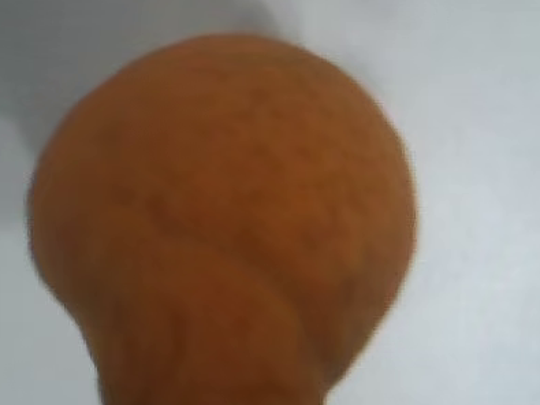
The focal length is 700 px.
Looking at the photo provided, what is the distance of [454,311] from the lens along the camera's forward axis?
0.332m

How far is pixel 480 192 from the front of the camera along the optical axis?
32.4 cm

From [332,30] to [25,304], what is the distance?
0.615ft

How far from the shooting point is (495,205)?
1.067 feet

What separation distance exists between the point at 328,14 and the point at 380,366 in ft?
0.532

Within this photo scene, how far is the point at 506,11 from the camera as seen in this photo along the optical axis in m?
0.313

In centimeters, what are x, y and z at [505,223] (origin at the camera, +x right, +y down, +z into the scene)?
(10.5, 1.0, 32.7)

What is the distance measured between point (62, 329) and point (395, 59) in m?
0.195

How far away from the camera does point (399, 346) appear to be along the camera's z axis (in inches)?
13.10

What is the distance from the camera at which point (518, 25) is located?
314 millimetres

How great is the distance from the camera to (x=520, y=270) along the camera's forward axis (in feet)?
1.084

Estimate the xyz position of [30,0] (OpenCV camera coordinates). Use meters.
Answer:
(-0.104, -0.088, 0.301)

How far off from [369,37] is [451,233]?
95mm

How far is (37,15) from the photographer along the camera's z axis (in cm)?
30.2
